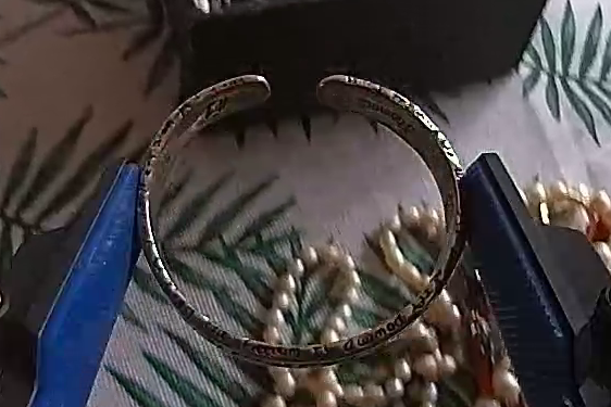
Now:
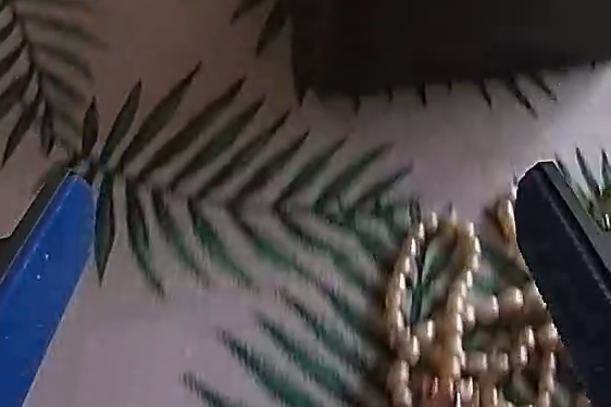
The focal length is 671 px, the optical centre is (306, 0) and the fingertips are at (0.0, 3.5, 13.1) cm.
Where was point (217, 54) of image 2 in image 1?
[108, 98]
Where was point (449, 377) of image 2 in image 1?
out of view
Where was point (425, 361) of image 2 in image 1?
[302, 394]
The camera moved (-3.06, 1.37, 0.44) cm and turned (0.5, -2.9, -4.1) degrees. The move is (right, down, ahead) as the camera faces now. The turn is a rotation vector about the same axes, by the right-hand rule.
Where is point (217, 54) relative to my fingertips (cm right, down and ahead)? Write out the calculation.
In image 1: (108, 98)
Lens distortion: too large to triangulate
Estimated depth ≈ 22.6 cm
Right of the camera = (x − centre x) × depth ÷ focal length = (217 − 306) × 22.6 ÷ 671 = -3.0 cm
Down from the camera = (y − centre y) × depth ÷ focal length = (54 − 0) × 22.6 ÷ 671 = 1.8 cm
Offset = (right, down, depth) − fingertips = (-3.0, 1.8, 22.6) − (0.0, 3.5, 13.1) = (-3.0, -1.7, 9.5) cm
Between the fingers? no
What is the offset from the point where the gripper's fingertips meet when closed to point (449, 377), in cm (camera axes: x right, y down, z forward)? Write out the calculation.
In image 1: out of view, so can't triangulate
Estimated depth ≈ 14.2 cm
Right of the camera ≈ 3.5 cm
Down from the camera ≈ 9.2 cm
Offset = (right, down, depth) − fingertips = (3.5, 9.2, 14.2) − (0.0, 3.5, 13.1) = (3.5, 5.7, 1.1) cm
Between the fingers? no
